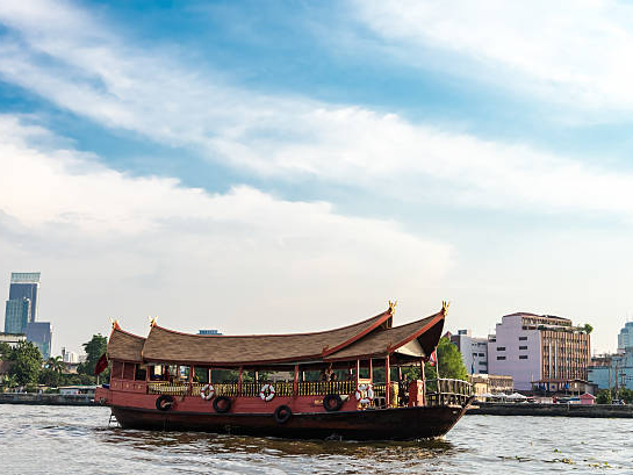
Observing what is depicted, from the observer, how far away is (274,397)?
28346 mm

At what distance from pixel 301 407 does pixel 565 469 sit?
1009 cm

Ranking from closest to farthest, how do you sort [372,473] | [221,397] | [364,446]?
[372,473] < [364,446] < [221,397]

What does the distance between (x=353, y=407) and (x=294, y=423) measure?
266 centimetres

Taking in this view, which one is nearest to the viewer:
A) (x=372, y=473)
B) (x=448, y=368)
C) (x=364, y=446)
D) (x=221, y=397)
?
(x=372, y=473)

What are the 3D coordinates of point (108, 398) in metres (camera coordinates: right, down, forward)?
(-9.79, 7.61, 33.32)

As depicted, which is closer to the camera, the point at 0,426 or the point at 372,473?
the point at 372,473

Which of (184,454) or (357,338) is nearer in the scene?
(184,454)

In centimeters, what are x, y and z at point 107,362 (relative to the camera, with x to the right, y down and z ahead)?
(-1050, 632, 3556)

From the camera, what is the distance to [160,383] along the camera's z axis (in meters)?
31.8

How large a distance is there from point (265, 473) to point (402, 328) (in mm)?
9663

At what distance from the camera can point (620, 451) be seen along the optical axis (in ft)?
91.5

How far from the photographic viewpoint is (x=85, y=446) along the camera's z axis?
81.3ft

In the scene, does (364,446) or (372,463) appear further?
(364,446)

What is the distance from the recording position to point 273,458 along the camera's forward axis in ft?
72.7

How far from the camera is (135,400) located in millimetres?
32067

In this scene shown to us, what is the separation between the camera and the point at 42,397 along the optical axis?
75889mm

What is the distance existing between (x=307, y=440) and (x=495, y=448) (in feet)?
24.2

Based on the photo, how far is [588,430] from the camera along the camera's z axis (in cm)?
4290

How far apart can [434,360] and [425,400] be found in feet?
7.52

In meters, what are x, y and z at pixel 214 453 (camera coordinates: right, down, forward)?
(-3.32, 7.02, 23.03)

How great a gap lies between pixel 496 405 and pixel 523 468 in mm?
54317

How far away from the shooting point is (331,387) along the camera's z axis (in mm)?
27154
